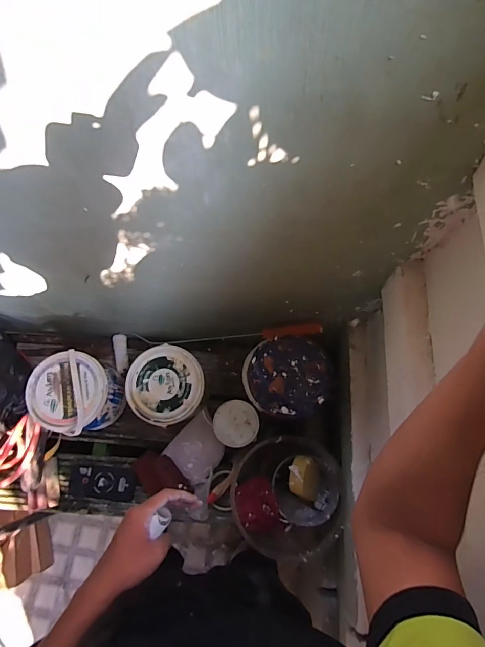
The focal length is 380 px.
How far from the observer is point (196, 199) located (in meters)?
0.510

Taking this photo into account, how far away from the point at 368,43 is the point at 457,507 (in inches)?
15.24

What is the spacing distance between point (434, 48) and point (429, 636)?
43.9cm

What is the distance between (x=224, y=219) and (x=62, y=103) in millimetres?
247

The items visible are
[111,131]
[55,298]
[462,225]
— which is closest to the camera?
[111,131]

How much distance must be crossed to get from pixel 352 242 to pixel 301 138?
8.66 inches

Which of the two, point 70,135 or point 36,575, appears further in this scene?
point 36,575

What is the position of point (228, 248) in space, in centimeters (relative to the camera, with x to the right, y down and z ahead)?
(-2.3, -12.7, 65.1)

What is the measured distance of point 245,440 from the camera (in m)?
0.885

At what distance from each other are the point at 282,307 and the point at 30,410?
616 millimetres

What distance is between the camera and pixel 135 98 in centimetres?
37.2

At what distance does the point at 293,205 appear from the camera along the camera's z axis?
1.739 feet

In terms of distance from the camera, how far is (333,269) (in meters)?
0.668

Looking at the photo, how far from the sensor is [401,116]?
0.373 m

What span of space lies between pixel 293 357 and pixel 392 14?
1.740 feet

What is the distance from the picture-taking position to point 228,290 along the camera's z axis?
82.0 cm

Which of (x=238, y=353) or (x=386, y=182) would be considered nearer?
(x=386, y=182)

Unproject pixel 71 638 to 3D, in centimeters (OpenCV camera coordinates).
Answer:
(-18.6, 34.1, 41.6)

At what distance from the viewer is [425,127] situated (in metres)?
0.380

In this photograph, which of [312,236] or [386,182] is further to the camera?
[312,236]

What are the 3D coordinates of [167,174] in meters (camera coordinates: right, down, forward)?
(-0.093, -0.183, 0.470)

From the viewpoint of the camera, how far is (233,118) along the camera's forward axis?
38.6 cm

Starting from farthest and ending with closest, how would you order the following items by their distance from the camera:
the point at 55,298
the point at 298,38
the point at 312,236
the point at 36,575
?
the point at 36,575 → the point at 55,298 → the point at 312,236 → the point at 298,38
